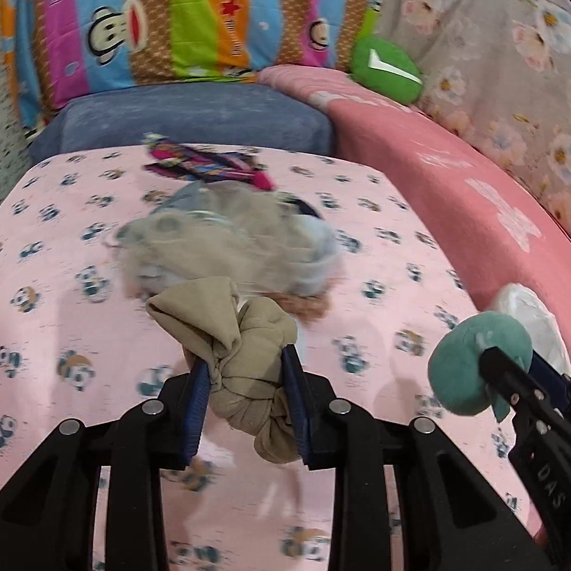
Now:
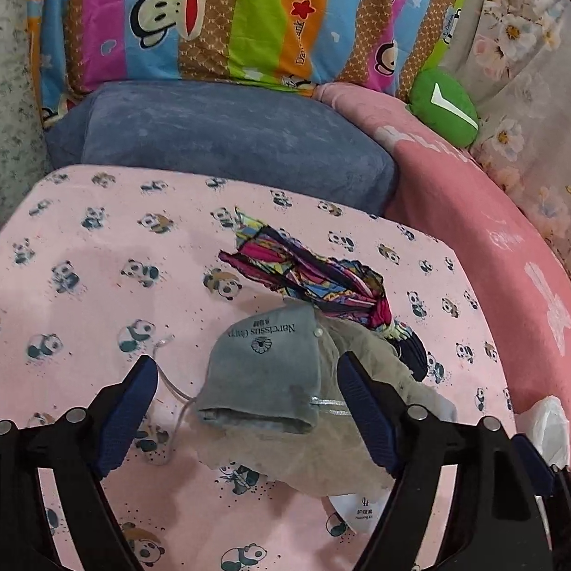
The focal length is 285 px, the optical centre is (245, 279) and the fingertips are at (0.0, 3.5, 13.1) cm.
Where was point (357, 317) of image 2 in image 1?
[236, 184]
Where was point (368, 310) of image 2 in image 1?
[247, 180]
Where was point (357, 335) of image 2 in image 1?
[236, 192]
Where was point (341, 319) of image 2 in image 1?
[223, 185]
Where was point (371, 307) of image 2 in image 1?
[249, 177]
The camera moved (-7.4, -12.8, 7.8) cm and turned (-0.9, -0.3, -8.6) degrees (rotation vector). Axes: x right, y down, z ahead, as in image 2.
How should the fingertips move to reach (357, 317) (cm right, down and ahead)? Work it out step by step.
In image 1: (236, 184)
Lens distortion: small
Without the rotation = (236, 184) rotated by (0.9, 0.3, 8.6) degrees = (252, 179)
Shift in y = 179 − 317 = -138 px
Pixels from centre = 179 − 279 = -100 px
Depth = (focal length × move down − pixels from centre × move ahead) ÷ shift = (285 × (-12.8) − (-100) × 7.8) ÷ (-138) = (-3648 − (-780)) ÷ (-138) = -2868 ÷ (-138) = 20.8 cm
Right of the camera ≈ 8.7 cm
Down from the camera ≈ 3.0 cm
From the fingertips = (right, down, depth) − fingertips = (8.7, 3.0, 20.8) − (0.0, 3.5, 13.1) = (8.7, -0.5, 7.7) cm
Between the fingers? no
